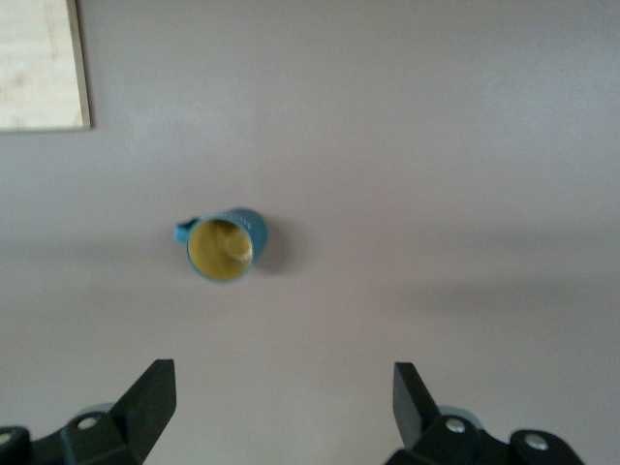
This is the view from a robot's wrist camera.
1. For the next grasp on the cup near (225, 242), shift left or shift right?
left
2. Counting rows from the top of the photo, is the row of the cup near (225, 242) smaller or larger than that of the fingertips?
smaller
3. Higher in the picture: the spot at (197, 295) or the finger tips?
the spot at (197, 295)
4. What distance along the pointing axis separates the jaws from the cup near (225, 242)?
approx. 14.7 in
